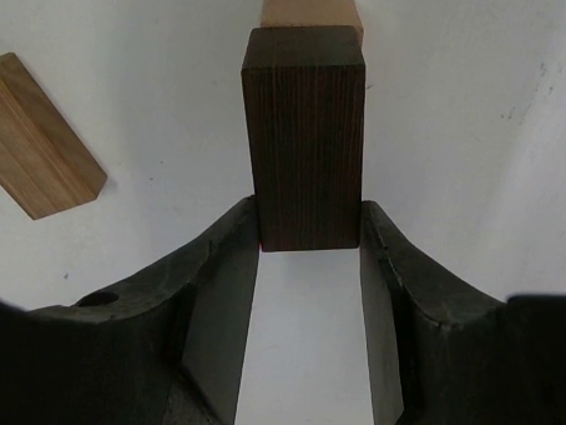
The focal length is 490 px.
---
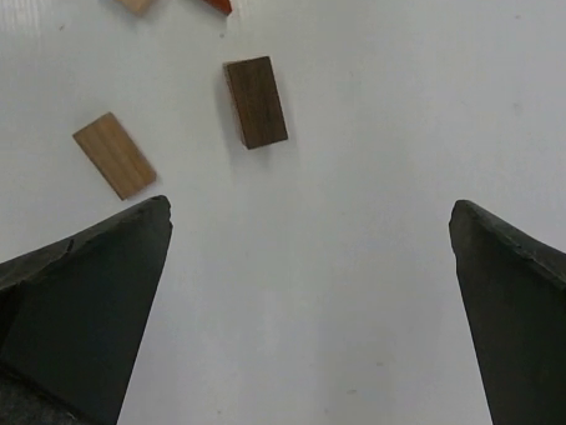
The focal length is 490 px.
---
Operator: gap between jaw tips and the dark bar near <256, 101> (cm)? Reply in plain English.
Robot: The distance separating the dark bar near <256, 101> from the fingertips is 19.7 cm.
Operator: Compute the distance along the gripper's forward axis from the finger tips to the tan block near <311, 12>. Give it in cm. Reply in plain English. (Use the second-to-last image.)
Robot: Along the gripper's pointing direction, the tan block near <311, 12> lies ahead of the fingertips by 4.7 cm.
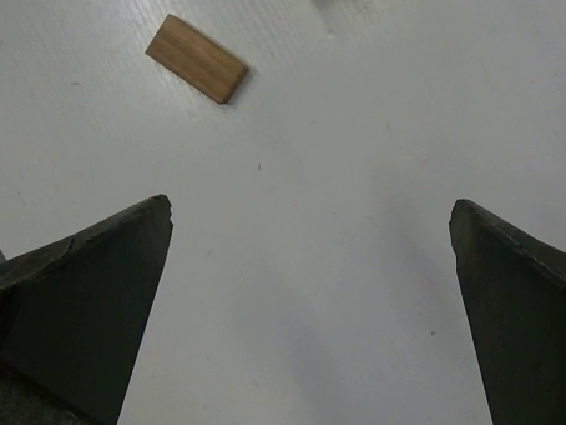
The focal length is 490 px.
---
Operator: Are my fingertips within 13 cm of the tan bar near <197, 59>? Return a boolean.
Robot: False
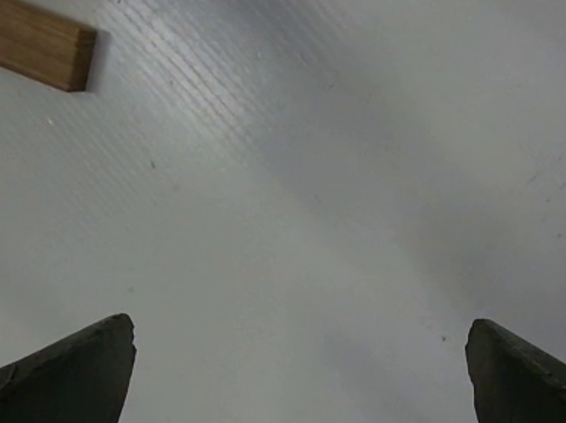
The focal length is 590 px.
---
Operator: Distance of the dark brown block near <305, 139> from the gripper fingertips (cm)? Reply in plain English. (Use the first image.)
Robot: From the fingertips, the distance to the dark brown block near <305, 139> comes to 3.1 cm.
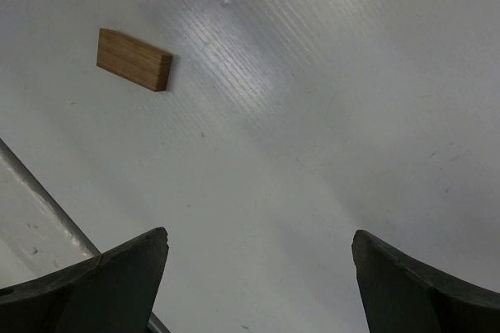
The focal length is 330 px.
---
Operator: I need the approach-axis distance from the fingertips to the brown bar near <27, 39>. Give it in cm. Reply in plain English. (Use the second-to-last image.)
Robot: In the gripper's forward direction, the gap from the tips to the brown bar near <27, 39> measures 16.2 cm.
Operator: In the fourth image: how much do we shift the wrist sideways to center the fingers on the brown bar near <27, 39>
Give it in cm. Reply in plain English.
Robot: The left/right displacement of the brown bar near <27, 39> relative to the tool tip is 12.9 cm left.
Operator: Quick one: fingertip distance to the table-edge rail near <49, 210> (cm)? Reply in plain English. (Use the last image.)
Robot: Measured at the fingertips, my distance to the table-edge rail near <49, 210> is 31.8 cm.
